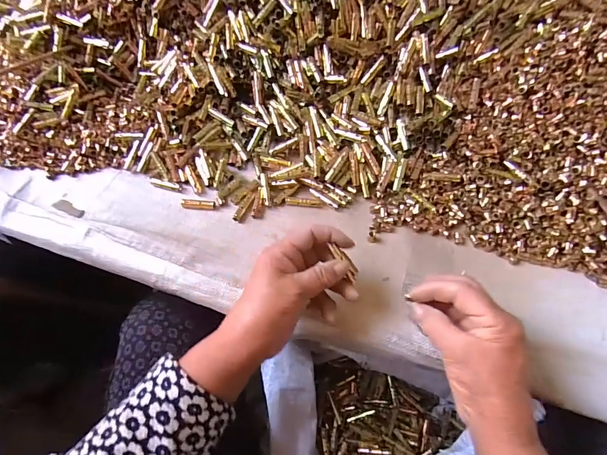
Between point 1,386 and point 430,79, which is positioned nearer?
point 430,79

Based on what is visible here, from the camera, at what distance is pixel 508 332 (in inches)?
10.33

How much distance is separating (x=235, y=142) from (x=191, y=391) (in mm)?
294

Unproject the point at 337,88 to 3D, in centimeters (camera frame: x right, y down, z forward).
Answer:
(4.2, -17.2, 46.0)

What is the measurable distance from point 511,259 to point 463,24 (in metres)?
0.28

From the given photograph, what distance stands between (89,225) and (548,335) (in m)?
0.48

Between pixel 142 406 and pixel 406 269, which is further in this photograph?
pixel 406 269

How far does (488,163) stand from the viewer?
0.40 m

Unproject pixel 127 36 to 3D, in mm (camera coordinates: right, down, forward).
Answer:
(-244, -265, 519)

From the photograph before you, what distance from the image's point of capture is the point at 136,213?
0.43 m

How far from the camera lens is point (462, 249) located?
38.9cm

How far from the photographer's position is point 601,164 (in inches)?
14.38

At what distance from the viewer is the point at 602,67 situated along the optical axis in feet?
1.22

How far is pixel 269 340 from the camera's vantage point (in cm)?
29.6

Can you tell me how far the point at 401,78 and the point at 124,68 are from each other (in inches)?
14.83

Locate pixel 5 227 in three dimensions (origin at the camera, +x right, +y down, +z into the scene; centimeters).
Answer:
(-35.0, 0.0, 44.2)

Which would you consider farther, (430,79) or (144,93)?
(144,93)

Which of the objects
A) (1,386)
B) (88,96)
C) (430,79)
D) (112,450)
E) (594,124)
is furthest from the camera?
(1,386)

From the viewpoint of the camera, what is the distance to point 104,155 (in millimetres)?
470

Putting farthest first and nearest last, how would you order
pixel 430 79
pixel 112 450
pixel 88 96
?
pixel 88 96 > pixel 430 79 > pixel 112 450

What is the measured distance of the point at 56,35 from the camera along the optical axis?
499mm

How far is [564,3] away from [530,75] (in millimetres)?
80

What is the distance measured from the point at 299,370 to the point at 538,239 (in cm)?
30.5
